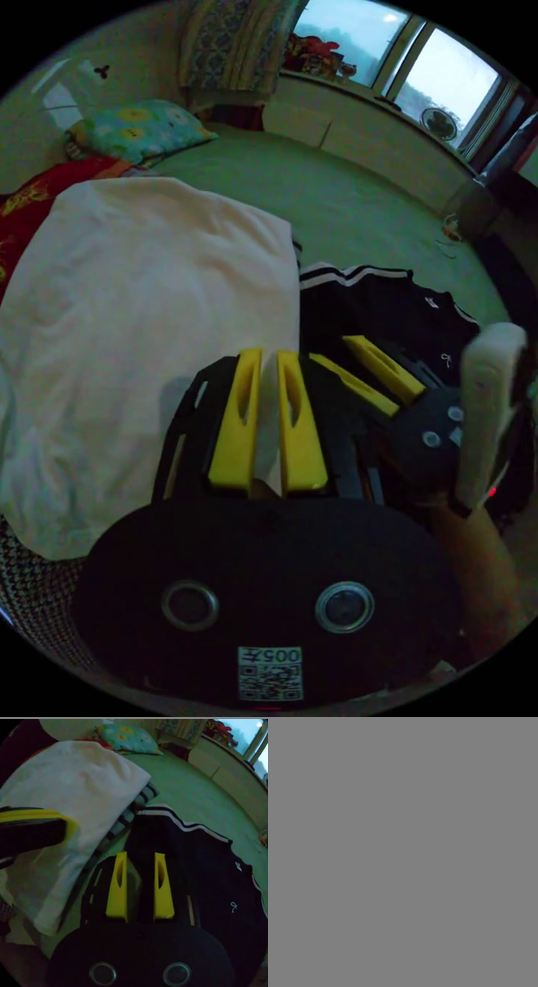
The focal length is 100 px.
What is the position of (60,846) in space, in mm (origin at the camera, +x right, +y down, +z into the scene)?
(-116, -12, 142)

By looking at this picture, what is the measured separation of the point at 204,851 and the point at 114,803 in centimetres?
28.7

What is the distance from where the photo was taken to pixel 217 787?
2.624 feet

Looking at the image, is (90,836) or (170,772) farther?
(170,772)

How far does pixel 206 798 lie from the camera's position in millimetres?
503

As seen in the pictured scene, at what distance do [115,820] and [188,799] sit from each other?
42.8 cm

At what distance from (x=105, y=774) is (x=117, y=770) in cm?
3.0

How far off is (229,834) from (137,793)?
20.34 inches

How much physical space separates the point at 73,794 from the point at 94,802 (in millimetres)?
47

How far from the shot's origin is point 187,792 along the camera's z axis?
45.8 cm

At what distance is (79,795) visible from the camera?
162 mm

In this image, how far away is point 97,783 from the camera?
175mm

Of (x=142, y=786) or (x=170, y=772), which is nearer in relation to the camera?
(x=142, y=786)

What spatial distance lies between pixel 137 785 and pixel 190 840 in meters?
0.214

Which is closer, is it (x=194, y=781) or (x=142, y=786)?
(x=142, y=786)

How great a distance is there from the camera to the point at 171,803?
1.210ft

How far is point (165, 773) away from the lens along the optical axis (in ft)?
1.745

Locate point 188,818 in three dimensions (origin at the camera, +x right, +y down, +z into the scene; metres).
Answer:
(0.207, -0.135, 0.348)

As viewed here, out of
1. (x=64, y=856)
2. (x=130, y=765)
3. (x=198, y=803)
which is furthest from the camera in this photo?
(x=198, y=803)

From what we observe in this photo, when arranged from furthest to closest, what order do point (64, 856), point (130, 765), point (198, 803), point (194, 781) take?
point (194, 781), point (198, 803), point (130, 765), point (64, 856)

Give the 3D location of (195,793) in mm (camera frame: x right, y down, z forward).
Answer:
(359, -363, 488)

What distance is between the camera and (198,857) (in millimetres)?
263

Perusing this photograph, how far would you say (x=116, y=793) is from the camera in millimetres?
184
